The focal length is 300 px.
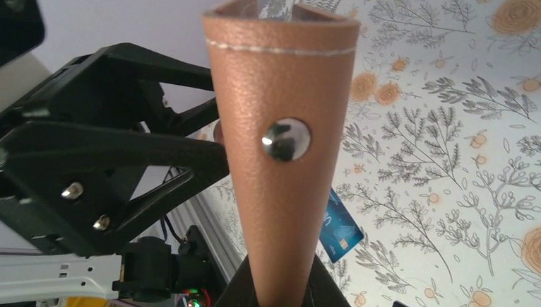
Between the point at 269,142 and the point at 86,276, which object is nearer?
the point at 269,142

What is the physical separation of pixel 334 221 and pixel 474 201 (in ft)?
0.510

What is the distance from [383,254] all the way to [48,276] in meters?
0.413

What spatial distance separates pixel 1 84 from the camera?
0.137 m

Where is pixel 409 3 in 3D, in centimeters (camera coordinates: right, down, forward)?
(17.6, -18.9, 37.8)

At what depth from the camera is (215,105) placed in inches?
7.18

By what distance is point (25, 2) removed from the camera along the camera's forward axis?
0.442 feet

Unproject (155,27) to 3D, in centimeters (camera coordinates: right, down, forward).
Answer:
(-22.1, -24.3, 59.2)

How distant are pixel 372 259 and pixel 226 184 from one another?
31.7cm

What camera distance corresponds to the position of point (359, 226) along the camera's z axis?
13.63 inches

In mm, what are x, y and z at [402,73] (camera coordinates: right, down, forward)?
(159, -95, 358)

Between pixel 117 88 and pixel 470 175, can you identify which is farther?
pixel 470 175

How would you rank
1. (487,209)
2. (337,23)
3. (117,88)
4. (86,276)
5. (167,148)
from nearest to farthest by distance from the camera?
(337,23) → (167,148) → (117,88) → (487,209) → (86,276)

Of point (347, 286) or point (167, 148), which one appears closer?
point (167, 148)

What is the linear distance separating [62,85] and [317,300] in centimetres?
14.7

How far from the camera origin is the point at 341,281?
0.345 meters

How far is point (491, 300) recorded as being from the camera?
0.241 metres

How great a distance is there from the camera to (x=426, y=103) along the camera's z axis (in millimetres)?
327

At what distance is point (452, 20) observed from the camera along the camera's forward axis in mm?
330

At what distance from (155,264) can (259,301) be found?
1.422ft

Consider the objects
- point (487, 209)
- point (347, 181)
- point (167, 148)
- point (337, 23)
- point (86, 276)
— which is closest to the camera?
point (337, 23)

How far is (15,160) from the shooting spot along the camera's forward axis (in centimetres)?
10.9

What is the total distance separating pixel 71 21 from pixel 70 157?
0.542m
